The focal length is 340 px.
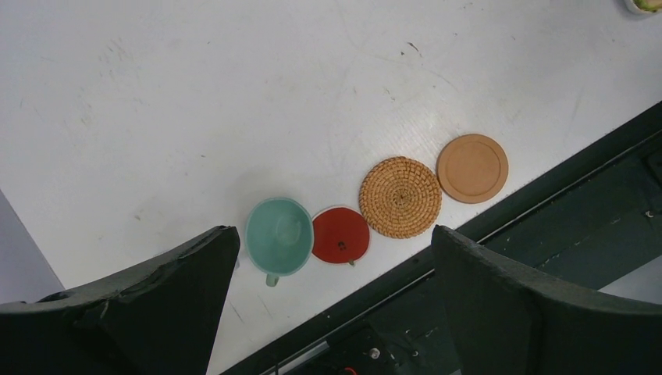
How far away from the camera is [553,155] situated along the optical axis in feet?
1.425

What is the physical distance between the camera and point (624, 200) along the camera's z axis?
1.409ft

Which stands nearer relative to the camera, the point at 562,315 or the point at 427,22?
the point at 562,315

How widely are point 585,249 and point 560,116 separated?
0.175 m

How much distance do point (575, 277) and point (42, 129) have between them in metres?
0.781

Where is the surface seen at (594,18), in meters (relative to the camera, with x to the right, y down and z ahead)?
(0.327, -0.218, 0.422)

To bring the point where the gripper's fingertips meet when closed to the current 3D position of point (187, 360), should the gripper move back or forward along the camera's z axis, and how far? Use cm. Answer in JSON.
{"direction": "back", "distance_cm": 4.7}

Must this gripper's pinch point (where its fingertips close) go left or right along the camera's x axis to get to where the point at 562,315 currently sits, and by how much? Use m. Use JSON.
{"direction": "right", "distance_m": 0.044}

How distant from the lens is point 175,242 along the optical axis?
48.7cm

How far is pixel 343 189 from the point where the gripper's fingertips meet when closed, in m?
0.313

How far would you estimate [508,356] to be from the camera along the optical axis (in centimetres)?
8.2

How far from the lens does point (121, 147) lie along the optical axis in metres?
0.487

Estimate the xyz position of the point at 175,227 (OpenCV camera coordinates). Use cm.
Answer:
(-23.1, 5.2, 48.6)

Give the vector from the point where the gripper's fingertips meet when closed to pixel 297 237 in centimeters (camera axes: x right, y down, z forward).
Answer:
(-5.0, 4.3, 30.7)

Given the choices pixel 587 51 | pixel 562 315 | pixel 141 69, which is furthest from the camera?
pixel 141 69

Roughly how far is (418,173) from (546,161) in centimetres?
16.6

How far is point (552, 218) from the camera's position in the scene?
441mm

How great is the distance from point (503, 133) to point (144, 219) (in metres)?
0.513

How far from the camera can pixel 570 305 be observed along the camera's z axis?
0.063 m

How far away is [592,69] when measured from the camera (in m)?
0.425

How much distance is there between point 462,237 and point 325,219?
0.346m

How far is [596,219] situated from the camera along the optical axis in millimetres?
434

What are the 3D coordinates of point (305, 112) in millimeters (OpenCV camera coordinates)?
(-41, -107, 460)

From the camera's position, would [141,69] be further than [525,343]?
Yes

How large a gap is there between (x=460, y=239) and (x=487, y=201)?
0.360 m

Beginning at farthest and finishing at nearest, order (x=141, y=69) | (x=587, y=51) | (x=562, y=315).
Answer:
1. (x=141, y=69)
2. (x=587, y=51)
3. (x=562, y=315)

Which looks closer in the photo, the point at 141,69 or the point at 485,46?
the point at 485,46
